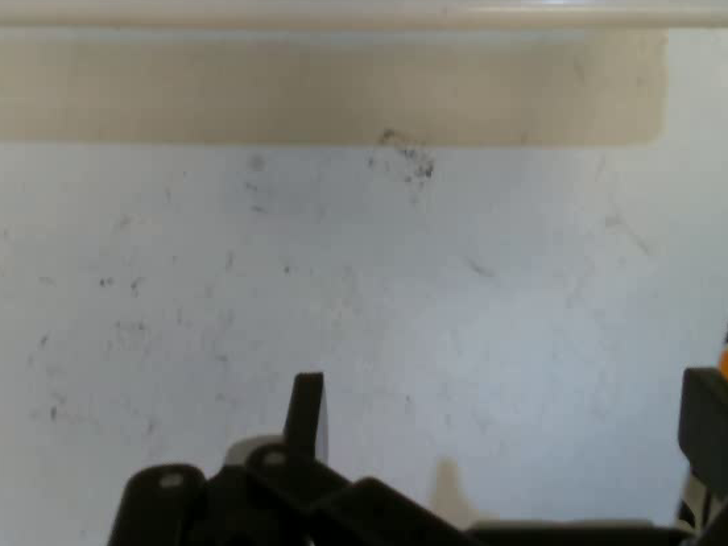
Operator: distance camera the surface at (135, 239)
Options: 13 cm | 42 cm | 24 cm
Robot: 42 cm
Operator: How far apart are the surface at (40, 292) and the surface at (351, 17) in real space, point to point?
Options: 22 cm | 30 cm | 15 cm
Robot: 22 cm
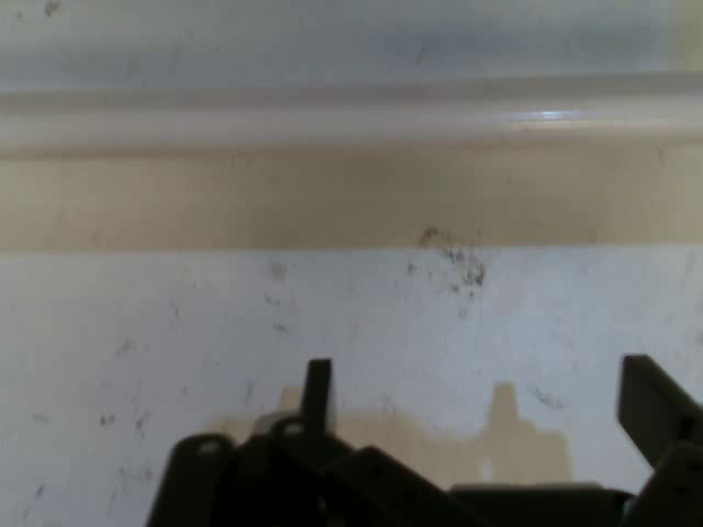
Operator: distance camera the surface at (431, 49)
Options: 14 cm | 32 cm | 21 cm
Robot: 32 cm
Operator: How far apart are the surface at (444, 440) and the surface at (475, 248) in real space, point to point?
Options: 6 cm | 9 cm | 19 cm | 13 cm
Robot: 9 cm
